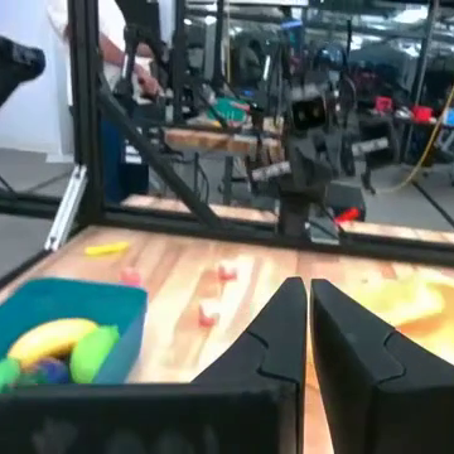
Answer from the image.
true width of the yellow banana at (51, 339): 3.3cm
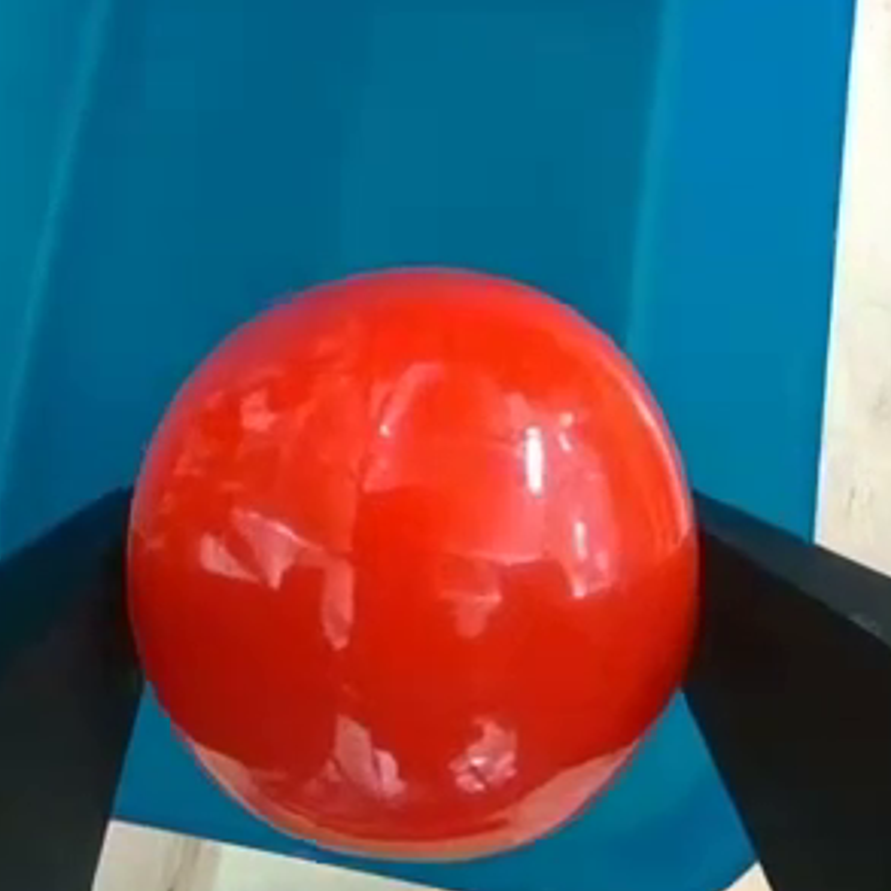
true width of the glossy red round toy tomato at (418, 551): 5.0cm
